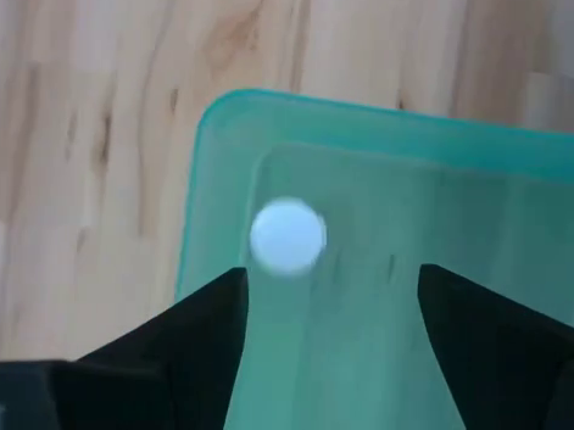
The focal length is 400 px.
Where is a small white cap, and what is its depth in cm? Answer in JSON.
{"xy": [287, 228], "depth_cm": 14.0}
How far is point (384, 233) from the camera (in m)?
0.200
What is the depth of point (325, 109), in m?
0.201
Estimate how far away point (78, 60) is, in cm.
21.6
